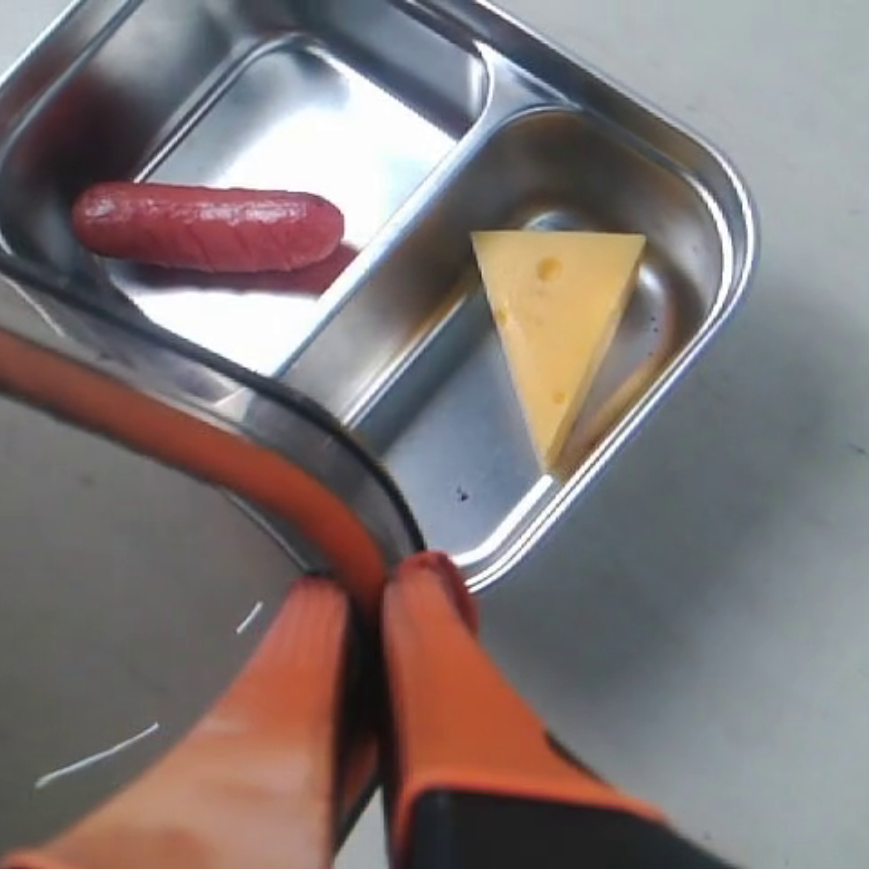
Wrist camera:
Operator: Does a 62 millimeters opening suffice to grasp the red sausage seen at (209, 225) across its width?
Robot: yep
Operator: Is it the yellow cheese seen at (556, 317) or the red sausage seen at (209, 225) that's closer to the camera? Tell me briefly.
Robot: The closer one is the yellow cheese.
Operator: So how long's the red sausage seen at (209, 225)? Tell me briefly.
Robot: About 93 millimeters, I think.
